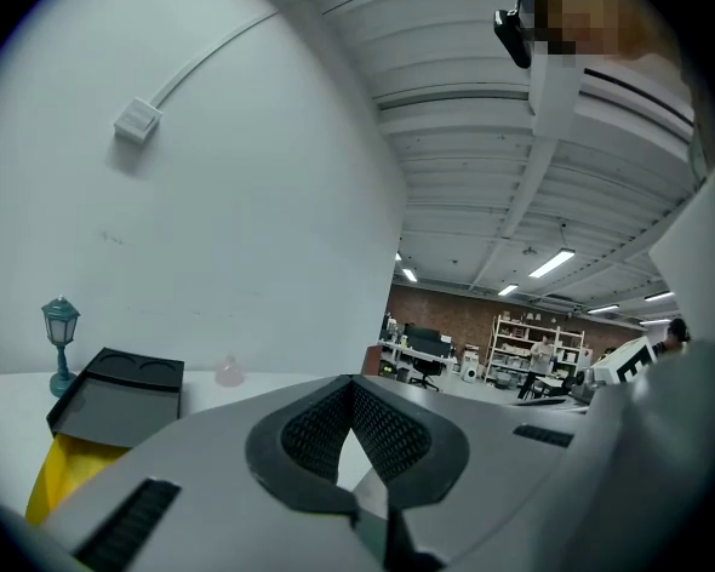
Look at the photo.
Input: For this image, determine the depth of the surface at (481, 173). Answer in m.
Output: 1.51
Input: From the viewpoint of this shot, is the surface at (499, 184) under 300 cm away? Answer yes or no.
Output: Yes.
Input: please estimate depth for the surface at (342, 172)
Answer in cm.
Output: 89
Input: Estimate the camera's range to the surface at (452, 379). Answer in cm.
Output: 417
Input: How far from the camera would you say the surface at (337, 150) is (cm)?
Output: 82
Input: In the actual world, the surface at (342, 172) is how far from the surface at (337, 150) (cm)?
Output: 12
